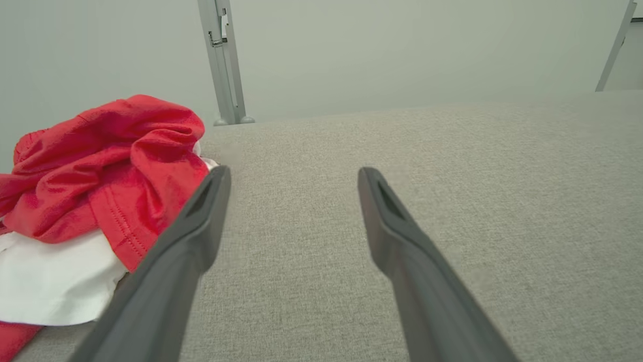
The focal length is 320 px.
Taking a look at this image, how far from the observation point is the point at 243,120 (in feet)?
2.48

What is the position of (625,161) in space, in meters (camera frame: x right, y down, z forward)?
(0.307, -0.020, 0.344)

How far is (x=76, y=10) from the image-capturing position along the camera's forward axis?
0.55 metres

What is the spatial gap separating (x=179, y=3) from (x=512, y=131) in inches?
24.33

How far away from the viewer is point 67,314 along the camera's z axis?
0.19 metres

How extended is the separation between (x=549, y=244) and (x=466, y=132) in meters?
0.18

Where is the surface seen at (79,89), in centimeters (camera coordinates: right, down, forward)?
(-54.6, -20.5, 63.9)

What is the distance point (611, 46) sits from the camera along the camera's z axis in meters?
0.80

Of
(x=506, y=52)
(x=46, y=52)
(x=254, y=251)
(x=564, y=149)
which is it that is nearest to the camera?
(x=254, y=251)

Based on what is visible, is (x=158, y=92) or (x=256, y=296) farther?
(x=158, y=92)

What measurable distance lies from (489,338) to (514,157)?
0.34 metres

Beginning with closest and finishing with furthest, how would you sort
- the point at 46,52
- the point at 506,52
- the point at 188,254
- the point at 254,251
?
the point at 188,254, the point at 254,251, the point at 46,52, the point at 506,52

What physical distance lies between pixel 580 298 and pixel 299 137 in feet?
0.97

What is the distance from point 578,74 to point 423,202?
32.41 inches

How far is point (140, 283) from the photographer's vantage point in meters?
0.06

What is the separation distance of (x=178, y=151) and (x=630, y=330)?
33.9 cm

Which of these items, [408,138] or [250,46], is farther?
[250,46]

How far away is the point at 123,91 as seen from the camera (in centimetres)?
65.7

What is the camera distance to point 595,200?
292 mm

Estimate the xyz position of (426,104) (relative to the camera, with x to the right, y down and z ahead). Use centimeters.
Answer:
(25.9, -19.0, 81.3)

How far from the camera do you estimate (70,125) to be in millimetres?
209

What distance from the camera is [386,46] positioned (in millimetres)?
714

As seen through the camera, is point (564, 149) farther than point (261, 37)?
No
